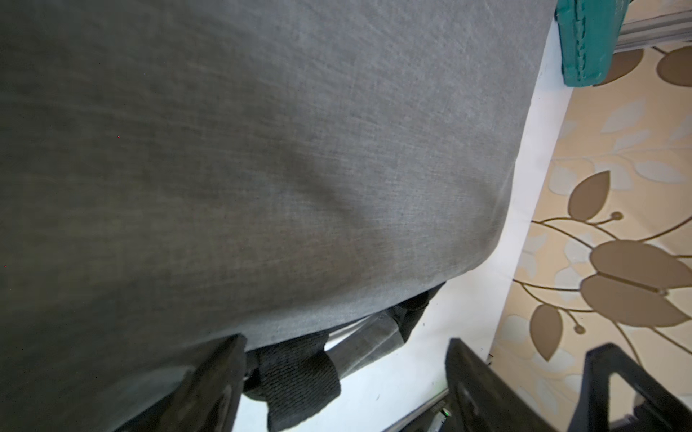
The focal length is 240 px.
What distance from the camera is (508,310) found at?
0.584 metres

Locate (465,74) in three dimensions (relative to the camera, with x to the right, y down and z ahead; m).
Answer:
(0.063, -0.069, 0.127)

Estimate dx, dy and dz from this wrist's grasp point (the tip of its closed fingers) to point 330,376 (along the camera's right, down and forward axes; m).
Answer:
(-0.007, 0.025, 0.025)

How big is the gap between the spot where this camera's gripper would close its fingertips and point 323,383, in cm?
3.6

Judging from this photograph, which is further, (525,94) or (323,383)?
(525,94)

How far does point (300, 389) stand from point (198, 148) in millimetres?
105

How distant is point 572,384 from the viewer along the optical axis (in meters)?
0.489

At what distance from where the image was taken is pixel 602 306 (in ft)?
1.581

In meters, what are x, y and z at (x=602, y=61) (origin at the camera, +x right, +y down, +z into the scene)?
(0.410, -0.230, 0.385)

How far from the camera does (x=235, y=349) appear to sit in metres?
0.085

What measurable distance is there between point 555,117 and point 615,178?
0.182 m

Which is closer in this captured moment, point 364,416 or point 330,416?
point 330,416

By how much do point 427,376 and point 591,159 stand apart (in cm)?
57.1

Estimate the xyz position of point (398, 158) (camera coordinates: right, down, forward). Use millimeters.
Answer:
(23, -23, 106)

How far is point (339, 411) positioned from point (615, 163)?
69.2 cm

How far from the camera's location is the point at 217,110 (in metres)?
0.064

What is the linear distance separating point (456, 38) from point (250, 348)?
156 millimetres

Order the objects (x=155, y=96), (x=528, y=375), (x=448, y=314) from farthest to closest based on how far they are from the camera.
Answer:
(x=528, y=375) → (x=448, y=314) → (x=155, y=96)

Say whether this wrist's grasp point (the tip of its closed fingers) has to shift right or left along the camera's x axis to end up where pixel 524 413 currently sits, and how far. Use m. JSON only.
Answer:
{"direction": "right", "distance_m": 0.045}

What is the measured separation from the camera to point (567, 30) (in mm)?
352

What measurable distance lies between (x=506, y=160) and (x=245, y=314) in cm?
22.5

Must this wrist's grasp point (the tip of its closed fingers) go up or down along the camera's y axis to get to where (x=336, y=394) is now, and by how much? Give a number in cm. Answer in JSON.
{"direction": "down", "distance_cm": 3.3}

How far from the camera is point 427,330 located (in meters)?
0.296

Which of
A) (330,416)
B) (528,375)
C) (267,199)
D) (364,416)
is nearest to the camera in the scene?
(267,199)

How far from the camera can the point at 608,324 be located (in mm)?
472

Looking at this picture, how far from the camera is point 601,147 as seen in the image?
0.522 meters

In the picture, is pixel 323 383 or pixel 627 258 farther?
pixel 627 258
